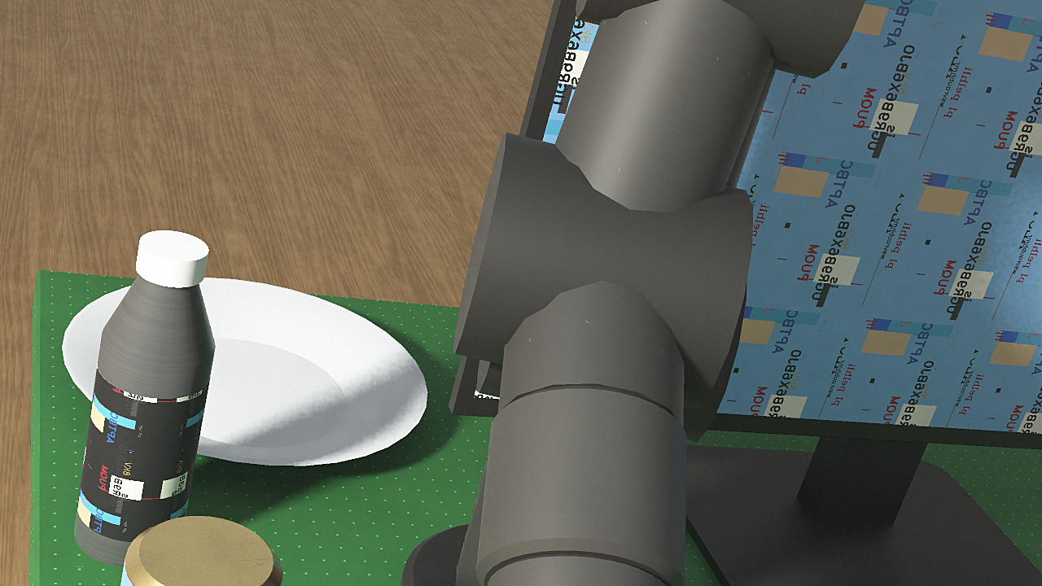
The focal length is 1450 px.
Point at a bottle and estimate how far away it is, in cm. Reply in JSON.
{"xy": [146, 400], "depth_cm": 64.3}
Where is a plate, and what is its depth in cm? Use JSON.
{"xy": [282, 376], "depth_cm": 86.7}
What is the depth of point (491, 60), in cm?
417.1
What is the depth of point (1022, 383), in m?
0.835
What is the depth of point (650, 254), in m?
0.520
